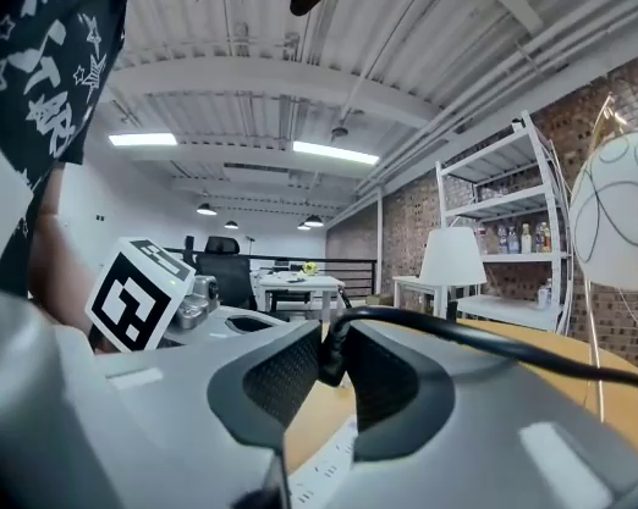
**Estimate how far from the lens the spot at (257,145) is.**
2.631 metres

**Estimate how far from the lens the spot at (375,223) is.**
3.399 metres

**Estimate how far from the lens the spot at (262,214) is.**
4.717 metres

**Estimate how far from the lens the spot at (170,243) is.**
4.091 metres

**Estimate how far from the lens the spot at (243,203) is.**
4.473 metres

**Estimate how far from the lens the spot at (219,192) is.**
3.947 metres

